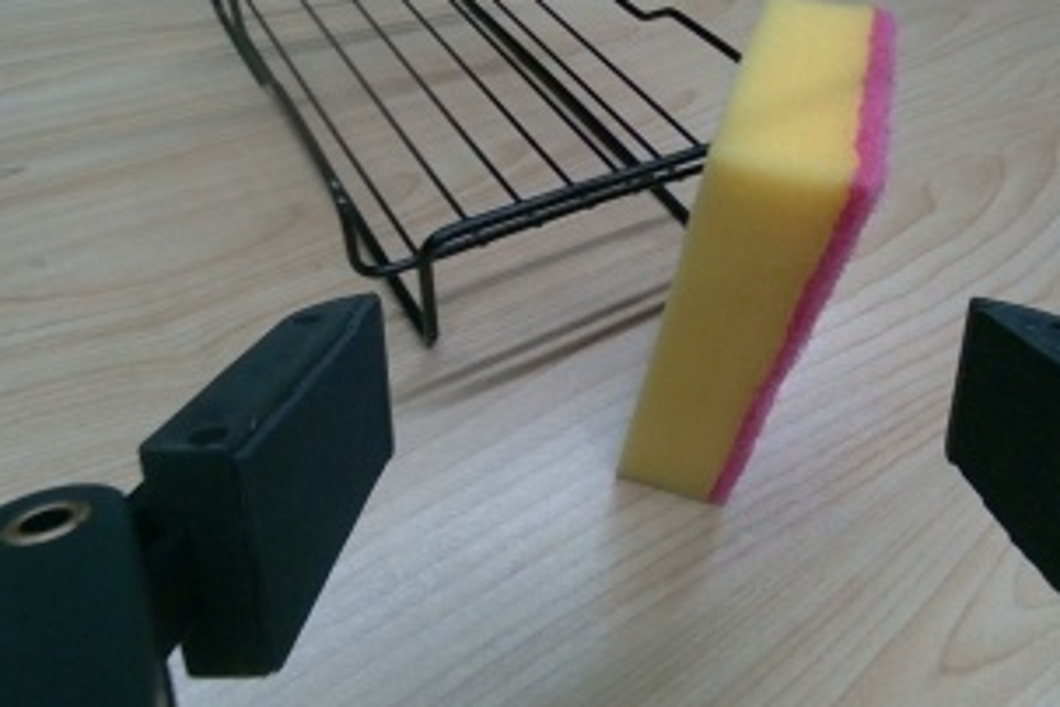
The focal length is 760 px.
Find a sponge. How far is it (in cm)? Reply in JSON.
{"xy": [795, 162], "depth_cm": 12.6}
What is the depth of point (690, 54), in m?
0.363
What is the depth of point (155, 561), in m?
0.062
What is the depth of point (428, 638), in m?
0.172
